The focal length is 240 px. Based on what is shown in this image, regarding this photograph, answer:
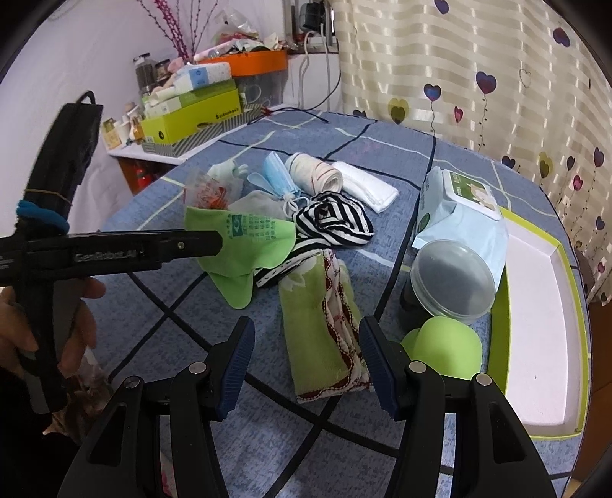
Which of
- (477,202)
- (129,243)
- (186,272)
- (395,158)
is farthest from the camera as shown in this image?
(395,158)

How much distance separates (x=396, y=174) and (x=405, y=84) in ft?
1.154

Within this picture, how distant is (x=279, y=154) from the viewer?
39.0cm

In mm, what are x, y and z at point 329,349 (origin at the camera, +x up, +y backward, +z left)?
(-56, -142, -16)

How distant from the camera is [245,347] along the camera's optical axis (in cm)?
10.0

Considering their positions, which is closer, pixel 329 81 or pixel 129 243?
pixel 129 243

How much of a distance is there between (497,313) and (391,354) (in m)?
0.171

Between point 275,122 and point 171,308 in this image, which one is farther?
point 275,122

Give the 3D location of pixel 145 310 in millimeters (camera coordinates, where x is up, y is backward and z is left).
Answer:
(-51, -195, 161)

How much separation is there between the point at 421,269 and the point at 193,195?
255mm

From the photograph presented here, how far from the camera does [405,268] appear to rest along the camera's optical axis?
0.219 meters

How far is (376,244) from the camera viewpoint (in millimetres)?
240

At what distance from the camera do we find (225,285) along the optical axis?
209 mm

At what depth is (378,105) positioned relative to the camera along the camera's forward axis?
532mm

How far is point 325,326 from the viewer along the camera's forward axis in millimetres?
150

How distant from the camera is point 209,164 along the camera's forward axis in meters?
0.388

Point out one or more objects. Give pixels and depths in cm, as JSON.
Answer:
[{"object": "folded green towel", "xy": [317, 337], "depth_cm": 14.9}]

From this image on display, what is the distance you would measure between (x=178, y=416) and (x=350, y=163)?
15.10 inches
